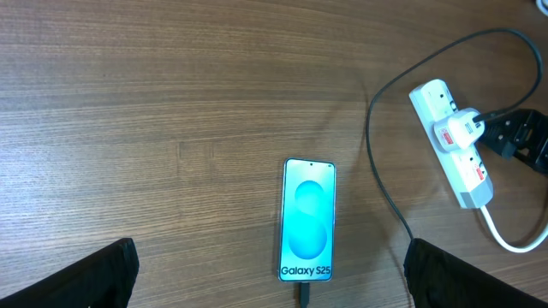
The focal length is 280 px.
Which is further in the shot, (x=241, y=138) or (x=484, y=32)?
(x=484, y=32)

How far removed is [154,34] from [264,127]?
0.167 metres

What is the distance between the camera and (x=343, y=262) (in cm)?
35.7

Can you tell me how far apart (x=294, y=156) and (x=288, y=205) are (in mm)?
64

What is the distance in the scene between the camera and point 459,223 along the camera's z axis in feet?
1.414

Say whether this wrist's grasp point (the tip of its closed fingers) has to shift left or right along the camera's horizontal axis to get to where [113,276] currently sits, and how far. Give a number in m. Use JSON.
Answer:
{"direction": "left", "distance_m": 0.047}

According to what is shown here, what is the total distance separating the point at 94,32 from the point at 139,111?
99mm

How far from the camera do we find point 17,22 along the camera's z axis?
0.913ft

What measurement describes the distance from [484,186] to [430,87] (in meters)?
0.176

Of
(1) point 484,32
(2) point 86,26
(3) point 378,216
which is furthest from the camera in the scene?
(1) point 484,32

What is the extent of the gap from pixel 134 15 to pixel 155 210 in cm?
22.3

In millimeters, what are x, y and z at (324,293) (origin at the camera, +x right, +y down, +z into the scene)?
(62, 173, 343)

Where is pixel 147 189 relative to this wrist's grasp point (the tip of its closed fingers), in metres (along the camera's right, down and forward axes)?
(-0.135, 0.003, 0.200)

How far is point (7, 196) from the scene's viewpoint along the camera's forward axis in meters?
0.256

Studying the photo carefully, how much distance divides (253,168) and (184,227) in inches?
3.99

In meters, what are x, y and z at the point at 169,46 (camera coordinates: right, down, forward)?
(-0.124, -0.127, 0.324)

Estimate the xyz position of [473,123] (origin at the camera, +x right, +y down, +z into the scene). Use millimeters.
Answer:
(279, -44, 386)

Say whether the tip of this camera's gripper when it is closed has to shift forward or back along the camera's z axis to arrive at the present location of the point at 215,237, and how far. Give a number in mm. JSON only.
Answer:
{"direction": "forward", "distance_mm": 215}

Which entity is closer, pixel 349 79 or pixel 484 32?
pixel 349 79

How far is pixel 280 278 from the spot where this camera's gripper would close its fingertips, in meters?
0.251

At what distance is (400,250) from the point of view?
0.389 m

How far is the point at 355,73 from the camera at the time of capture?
1.335 feet

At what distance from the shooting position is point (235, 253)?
1.034 feet

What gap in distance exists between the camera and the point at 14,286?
248mm

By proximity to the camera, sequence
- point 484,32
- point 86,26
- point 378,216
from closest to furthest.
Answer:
point 86,26
point 378,216
point 484,32

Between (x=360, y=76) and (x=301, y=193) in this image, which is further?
(x=360, y=76)

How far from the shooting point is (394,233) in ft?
1.275
